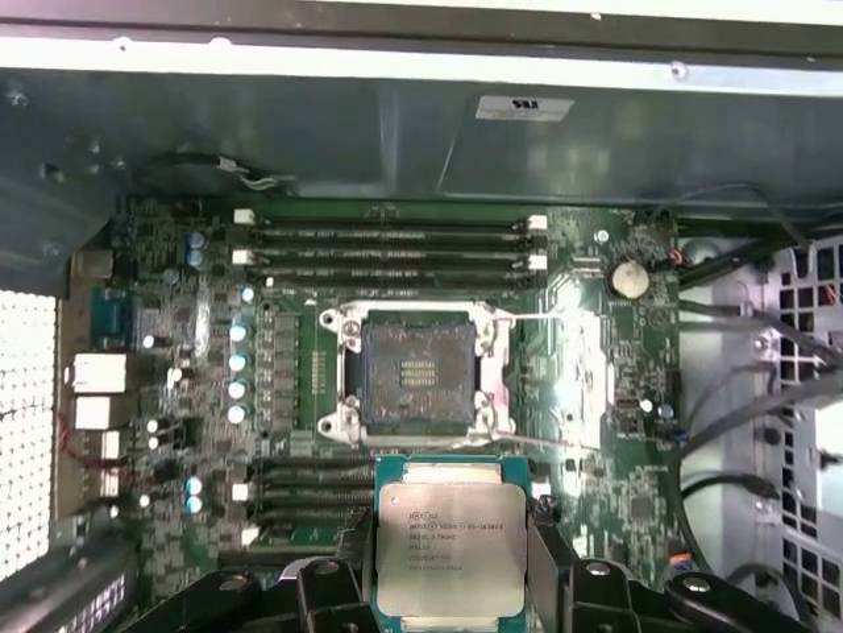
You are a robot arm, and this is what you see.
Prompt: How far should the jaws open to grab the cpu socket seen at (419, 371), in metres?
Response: Just about 0.085 metres.

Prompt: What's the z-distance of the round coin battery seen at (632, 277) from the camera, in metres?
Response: The round coin battery seen at (632, 277) sits about 0.279 metres away.

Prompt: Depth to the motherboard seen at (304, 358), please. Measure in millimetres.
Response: Close to 273 millimetres.

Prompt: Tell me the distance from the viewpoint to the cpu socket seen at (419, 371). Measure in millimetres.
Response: About 274 millimetres.

